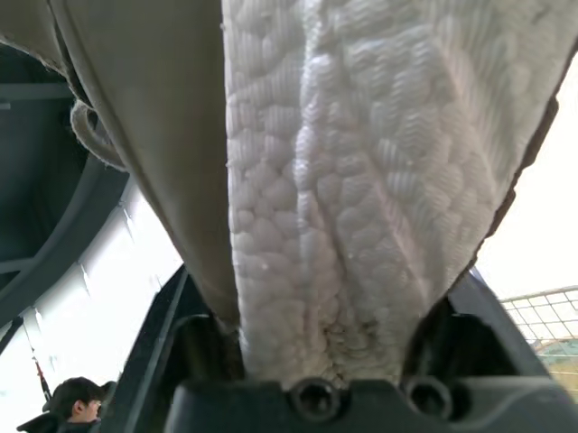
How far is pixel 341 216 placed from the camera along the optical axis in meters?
0.061

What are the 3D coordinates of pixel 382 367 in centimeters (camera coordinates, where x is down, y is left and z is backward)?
(3.0, -1.9, -7.0)

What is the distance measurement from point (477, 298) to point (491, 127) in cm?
3.1

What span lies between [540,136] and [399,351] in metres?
0.049

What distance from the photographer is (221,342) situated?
6.8 cm

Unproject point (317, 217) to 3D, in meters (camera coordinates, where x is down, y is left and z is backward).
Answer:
(0.000, -0.005, -0.061)

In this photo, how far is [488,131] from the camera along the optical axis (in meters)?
0.063

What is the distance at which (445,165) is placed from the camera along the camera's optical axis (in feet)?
0.205

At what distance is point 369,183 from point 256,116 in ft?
0.077

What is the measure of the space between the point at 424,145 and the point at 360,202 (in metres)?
0.015

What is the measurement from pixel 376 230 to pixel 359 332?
0.78 inches

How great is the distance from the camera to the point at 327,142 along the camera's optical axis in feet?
0.203

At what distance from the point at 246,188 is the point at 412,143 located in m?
0.030

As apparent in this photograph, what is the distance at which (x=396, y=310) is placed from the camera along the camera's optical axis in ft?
0.203

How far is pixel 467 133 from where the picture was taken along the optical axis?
0.202 ft

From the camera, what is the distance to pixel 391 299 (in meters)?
0.061

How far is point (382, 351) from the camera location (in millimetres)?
67

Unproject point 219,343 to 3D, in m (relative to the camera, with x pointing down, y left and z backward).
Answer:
(0.024, 0.013, -0.068)
